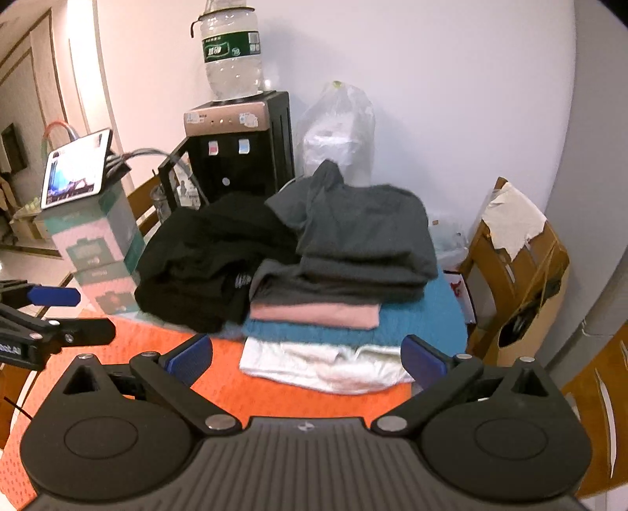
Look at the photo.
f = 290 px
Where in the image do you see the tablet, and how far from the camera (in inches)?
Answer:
(76, 166), 16.9 in
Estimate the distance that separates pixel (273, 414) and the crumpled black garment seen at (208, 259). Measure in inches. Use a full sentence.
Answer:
Going straight from pixel (273, 414) to the crumpled black garment seen at (208, 259) covers 10.5 in.
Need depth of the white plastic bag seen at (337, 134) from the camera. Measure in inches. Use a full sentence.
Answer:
In camera coordinates, the white plastic bag seen at (337, 134) has a depth of 25.2 in.
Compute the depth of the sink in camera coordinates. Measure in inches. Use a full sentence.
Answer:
I can't spot any sink.
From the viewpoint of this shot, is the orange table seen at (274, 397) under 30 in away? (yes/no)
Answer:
yes
